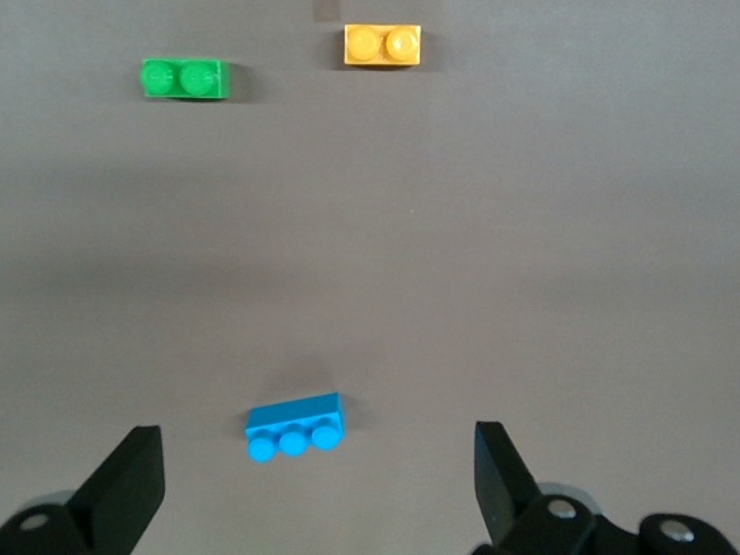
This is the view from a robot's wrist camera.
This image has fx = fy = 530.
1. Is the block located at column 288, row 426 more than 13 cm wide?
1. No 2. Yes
1
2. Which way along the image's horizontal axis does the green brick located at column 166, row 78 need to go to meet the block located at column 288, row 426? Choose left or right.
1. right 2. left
1
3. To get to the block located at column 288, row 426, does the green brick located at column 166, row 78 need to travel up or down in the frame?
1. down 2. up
1
